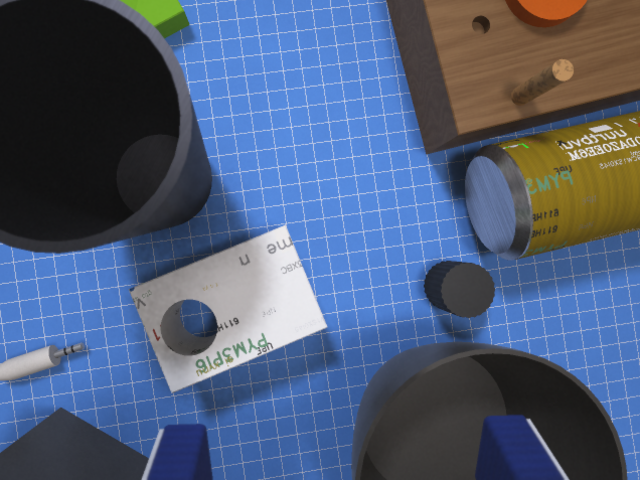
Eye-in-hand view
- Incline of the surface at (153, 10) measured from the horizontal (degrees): 0
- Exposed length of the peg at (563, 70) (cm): 2.9
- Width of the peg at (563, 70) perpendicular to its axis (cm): 0.8
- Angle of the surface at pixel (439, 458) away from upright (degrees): 90
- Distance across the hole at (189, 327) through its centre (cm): 2.3
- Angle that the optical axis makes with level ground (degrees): 85
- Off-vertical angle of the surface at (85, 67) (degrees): 6
